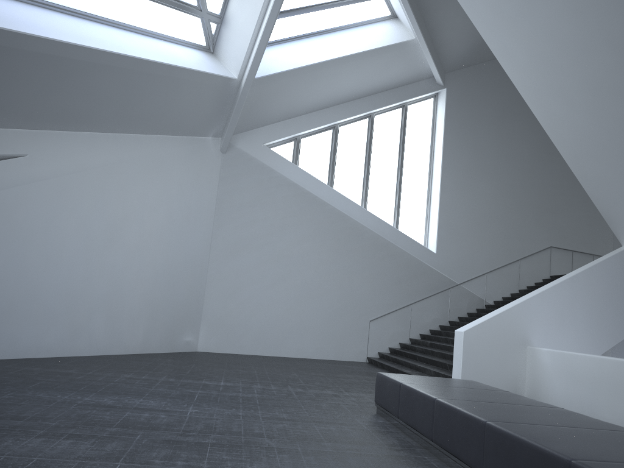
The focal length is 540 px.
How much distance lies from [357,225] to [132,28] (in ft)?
28.4

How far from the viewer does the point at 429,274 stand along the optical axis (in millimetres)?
17935

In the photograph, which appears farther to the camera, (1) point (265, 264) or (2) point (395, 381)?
(1) point (265, 264)

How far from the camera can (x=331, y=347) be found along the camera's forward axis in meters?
16.2

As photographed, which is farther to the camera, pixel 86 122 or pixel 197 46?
pixel 197 46

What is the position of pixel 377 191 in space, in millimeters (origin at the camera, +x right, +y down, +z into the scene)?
(2197, -1420, 18124)

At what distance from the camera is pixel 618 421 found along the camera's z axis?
822cm

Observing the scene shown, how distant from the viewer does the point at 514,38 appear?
10.4 m

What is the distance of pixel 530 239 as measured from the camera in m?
19.9

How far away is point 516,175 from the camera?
65.3ft

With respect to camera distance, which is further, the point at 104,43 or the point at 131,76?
the point at 131,76

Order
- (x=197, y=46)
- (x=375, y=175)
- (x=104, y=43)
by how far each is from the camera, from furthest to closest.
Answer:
(x=375, y=175), (x=197, y=46), (x=104, y=43)

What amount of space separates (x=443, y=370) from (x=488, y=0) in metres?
7.75

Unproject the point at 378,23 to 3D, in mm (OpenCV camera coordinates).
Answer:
(2020, -6373, 16359)

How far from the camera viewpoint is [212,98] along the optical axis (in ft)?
44.4

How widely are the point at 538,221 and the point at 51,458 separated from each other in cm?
1918

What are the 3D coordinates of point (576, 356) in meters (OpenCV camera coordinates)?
(4.60, 2.14, 9.40)

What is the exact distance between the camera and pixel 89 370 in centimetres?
916

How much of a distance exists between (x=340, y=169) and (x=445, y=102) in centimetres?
470

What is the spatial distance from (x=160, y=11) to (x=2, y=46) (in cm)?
409

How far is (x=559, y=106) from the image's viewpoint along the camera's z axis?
36.1ft

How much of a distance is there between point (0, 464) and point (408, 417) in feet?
13.7

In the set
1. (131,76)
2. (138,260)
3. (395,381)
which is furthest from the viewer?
(138,260)
